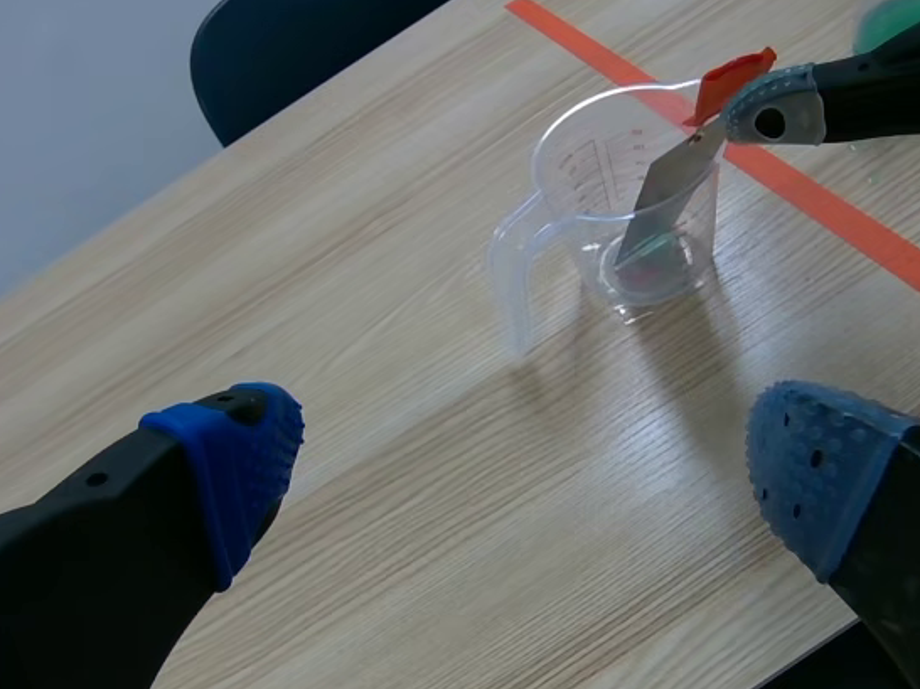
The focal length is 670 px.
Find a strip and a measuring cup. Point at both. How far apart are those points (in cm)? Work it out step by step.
Strip: at (873, 238), depth: about 34.3 cm
Measuring cup: at (592, 160), depth: about 36.6 cm
Gap in the image plane: about 15.1 cm
Depth gap = 36.6 - 34.3 = 2.3 cm
Distance = sqrt(gap in the image plane^2 + depth gap^2) = sqrt(15.1^2 + 2.3^2) = 15.3 cm
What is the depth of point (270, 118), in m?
0.611
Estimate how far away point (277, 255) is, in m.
0.507
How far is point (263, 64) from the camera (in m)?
0.615
